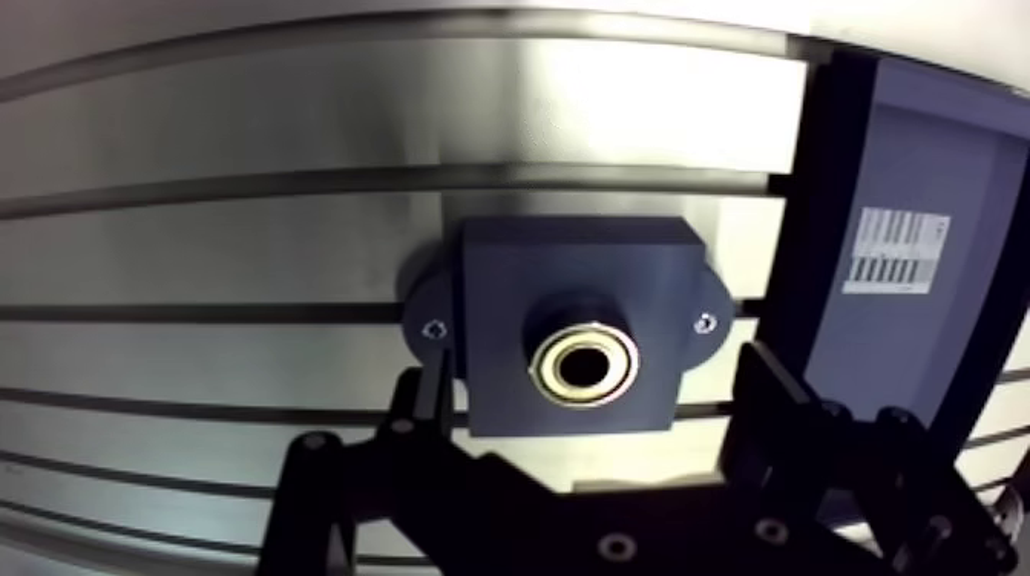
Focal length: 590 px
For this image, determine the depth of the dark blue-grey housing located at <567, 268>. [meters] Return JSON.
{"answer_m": 0.175}
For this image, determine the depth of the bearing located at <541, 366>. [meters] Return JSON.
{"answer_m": 0.183}
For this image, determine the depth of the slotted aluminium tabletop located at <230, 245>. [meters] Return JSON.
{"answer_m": 0.196}
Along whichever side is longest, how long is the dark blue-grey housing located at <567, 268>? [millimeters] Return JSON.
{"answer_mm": 117}
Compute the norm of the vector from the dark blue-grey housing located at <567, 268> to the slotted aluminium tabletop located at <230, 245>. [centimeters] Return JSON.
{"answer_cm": 11.8}
